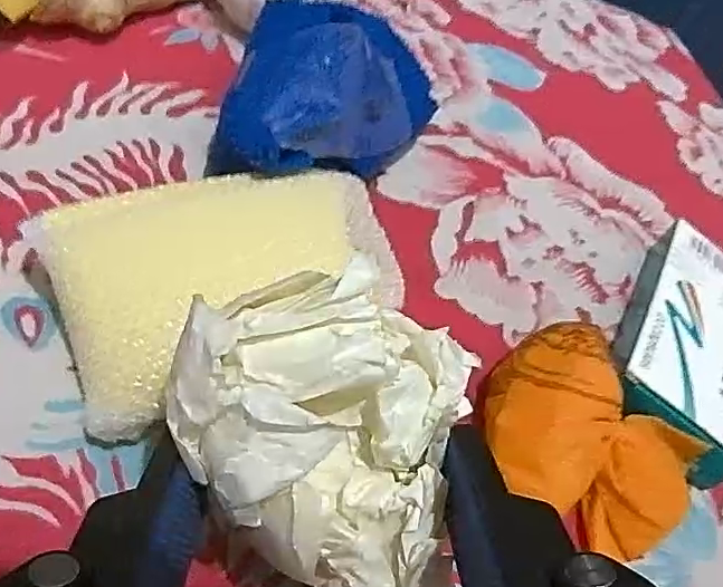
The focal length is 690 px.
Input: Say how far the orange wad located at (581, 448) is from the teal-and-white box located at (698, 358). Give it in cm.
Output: about 6.5 cm
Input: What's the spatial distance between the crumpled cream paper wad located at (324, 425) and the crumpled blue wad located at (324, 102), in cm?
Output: about 11.2 cm
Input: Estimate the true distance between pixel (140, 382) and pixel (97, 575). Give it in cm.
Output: about 6.5 cm
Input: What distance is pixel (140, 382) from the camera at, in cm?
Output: about 13.9 cm
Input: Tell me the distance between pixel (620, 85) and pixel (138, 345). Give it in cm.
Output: about 28.7 cm
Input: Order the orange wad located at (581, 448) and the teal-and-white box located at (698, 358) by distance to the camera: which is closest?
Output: the orange wad
